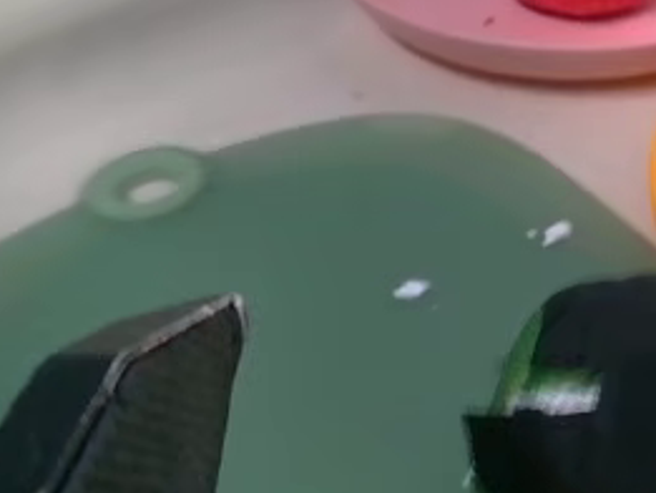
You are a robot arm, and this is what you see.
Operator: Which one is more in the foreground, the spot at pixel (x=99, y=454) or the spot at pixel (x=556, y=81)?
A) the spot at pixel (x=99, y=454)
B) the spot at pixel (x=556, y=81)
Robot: A) the spot at pixel (x=99, y=454)
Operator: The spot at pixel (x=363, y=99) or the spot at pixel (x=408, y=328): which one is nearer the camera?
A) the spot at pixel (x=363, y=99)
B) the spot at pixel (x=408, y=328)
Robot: B) the spot at pixel (x=408, y=328)
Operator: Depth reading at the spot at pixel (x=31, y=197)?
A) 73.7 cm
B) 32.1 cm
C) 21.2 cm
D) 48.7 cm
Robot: B) 32.1 cm
